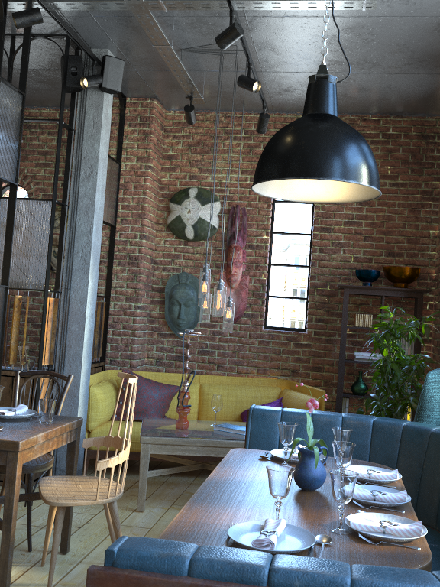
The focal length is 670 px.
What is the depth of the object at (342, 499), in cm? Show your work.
Edges: (342, 472), (342, 534)
Real size ≈ 20.3 cm
Size in pixels = 534 − 472 = 62 px
Depth = focal length × real size ÷ size in pixels = 670 × 20.3 ÷ 62 = 219.4 cm
